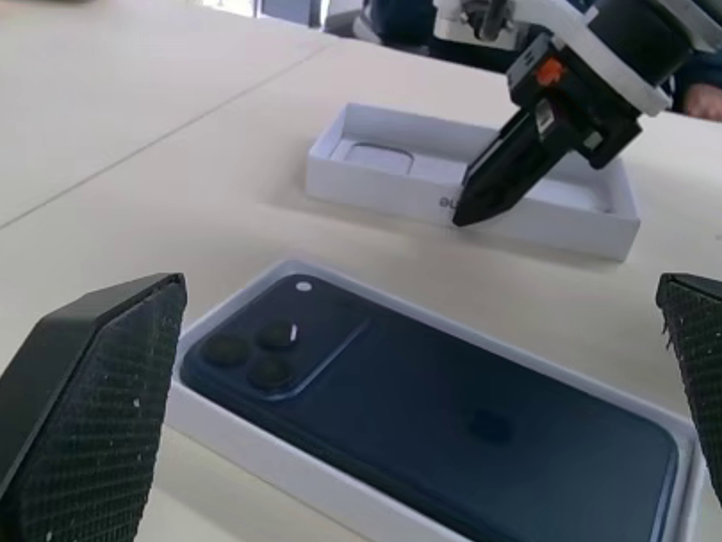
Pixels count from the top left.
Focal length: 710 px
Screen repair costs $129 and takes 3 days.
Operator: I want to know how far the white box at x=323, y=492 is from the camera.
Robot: Maybe 21.2 cm.
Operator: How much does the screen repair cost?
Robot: $129
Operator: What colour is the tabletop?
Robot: Cream or off-white
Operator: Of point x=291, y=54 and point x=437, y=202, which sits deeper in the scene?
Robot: Point x=291, y=54, it's more distant.
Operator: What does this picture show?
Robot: A robot's grippers are at work over a pale tabletop, where a dark blue smartphone lies in an open white box with another open white box part behind it.
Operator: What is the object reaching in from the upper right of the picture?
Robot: It is a black and white robot arm with a black gripper.
